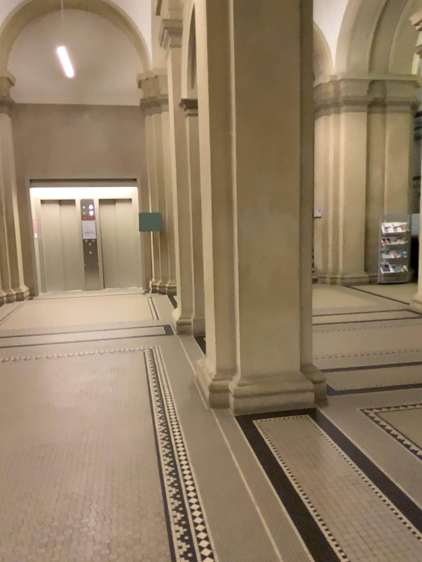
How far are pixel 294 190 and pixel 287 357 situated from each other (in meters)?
1.43

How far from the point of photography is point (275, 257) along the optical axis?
3.87 metres

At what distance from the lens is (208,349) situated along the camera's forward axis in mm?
4164

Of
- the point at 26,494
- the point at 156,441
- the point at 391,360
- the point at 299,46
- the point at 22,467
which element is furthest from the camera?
the point at 391,360

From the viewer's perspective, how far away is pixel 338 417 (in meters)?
3.73

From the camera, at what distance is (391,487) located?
2738 mm

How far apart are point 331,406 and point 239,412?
803 millimetres

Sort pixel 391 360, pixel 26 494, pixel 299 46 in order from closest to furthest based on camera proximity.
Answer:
pixel 26 494
pixel 299 46
pixel 391 360

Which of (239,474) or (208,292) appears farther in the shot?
(208,292)

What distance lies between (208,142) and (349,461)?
106 inches

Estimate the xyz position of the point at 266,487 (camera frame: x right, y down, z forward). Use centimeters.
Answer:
(34, 129, 279)

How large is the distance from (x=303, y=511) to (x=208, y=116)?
3.02 meters

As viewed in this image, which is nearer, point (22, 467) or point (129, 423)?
point (22, 467)

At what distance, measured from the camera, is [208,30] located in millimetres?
3807

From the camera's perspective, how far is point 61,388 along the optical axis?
14.7 feet

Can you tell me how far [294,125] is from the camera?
12.3 feet

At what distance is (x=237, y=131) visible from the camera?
371cm

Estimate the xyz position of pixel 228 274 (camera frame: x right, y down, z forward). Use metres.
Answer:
(0.16, 0.00, 3.94)

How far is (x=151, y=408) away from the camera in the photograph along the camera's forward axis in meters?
3.99

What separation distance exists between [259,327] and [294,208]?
3.41 ft

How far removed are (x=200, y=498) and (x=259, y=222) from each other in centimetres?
212

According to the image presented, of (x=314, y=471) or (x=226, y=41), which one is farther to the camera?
(x=226, y=41)

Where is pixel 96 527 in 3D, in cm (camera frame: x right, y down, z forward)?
(-61, 136, 248)
